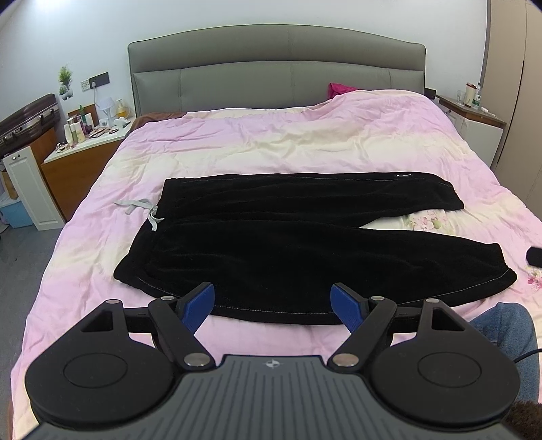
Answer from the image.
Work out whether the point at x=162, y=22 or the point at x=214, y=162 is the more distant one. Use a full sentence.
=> Comparing the point at x=162, y=22 with the point at x=214, y=162, the object at greater depth is the point at x=162, y=22.
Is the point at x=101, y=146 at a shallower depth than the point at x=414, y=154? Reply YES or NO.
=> NO
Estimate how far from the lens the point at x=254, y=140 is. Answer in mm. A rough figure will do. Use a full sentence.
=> The camera sees the point at x=254, y=140 at a depth of 883 mm.
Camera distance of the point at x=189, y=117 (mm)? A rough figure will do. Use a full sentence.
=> Relative to the camera, the point at x=189, y=117 sits at a depth of 1089 mm.
